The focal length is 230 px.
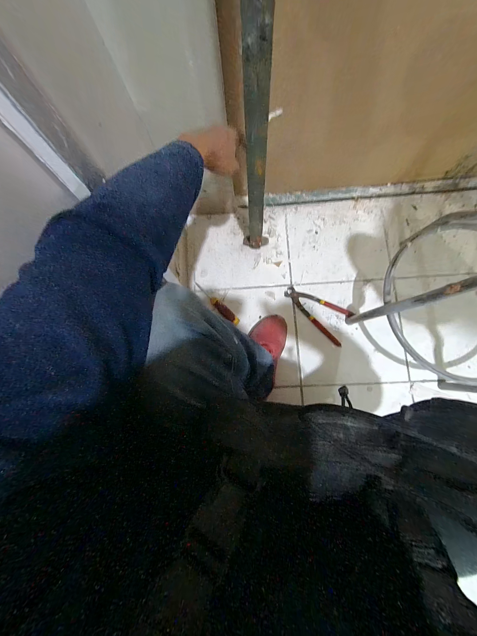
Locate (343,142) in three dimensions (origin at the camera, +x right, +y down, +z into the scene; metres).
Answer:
(0.272, -0.454, 0.591)

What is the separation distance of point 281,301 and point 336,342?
0.657 feet

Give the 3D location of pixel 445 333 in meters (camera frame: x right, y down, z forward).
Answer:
(0.600, 0.045, 0.656)

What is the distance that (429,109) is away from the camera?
20.27 inches

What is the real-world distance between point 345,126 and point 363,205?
0.247 m

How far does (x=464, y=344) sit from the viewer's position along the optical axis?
65.0 centimetres

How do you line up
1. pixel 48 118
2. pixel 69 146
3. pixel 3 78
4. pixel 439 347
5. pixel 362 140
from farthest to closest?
pixel 439 347 > pixel 362 140 > pixel 69 146 > pixel 48 118 > pixel 3 78

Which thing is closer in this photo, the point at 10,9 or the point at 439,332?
the point at 10,9

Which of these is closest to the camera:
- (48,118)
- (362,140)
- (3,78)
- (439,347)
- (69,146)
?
(3,78)

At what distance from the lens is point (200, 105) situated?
0.418 m

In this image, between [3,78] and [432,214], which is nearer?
[3,78]

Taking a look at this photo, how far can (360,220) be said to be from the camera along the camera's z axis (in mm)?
720

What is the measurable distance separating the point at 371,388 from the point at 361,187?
62.4 cm

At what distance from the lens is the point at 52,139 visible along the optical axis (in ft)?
0.663

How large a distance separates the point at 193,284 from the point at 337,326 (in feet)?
1.486

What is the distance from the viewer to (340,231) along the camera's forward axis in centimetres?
71.8

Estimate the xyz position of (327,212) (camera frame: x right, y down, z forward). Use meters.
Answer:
(0.284, -0.337, 0.727)

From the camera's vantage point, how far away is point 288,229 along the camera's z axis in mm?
725

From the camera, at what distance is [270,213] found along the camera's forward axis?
2.407ft

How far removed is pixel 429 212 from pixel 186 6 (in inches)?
30.57

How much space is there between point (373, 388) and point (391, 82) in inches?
27.77

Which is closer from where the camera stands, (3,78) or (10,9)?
(3,78)

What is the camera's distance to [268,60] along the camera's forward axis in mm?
284
